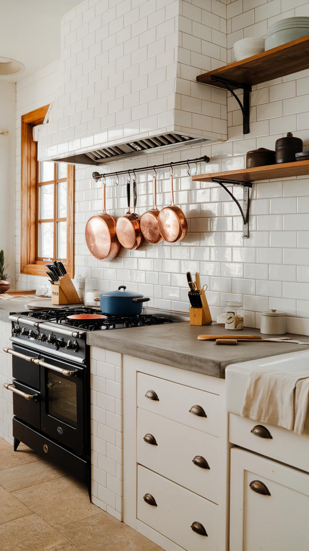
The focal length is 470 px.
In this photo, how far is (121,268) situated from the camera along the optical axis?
137 inches

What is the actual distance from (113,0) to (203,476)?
8.84ft

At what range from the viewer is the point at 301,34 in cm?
212

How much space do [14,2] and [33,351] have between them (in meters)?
2.41

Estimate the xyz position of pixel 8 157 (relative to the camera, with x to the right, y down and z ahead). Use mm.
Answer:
(-1532, -1237, 4910)

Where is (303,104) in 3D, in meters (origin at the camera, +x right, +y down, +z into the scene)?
(0.72, -0.83, 2.27)

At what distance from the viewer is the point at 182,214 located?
2.83 meters

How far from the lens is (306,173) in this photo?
7.23 feet

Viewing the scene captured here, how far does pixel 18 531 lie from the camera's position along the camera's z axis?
223 centimetres

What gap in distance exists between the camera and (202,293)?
2596 millimetres

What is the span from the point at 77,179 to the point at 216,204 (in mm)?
1618

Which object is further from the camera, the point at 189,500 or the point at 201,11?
the point at 201,11

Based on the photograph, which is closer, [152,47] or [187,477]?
[187,477]

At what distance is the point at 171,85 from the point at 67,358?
5.08 ft

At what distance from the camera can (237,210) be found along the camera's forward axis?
2600 millimetres

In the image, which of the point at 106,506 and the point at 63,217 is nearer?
the point at 106,506

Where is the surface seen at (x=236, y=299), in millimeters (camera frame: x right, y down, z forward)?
(459, 132, 2607)

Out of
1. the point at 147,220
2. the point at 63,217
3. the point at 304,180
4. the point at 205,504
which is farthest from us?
the point at 63,217

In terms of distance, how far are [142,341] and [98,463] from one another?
76 cm

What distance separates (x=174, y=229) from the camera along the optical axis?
2855 mm

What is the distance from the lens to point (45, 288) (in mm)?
4191

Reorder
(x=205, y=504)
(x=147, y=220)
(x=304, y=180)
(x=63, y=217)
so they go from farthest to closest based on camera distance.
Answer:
(x=63, y=217)
(x=147, y=220)
(x=304, y=180)
(x=205, y=504)

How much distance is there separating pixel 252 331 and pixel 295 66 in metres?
1.31
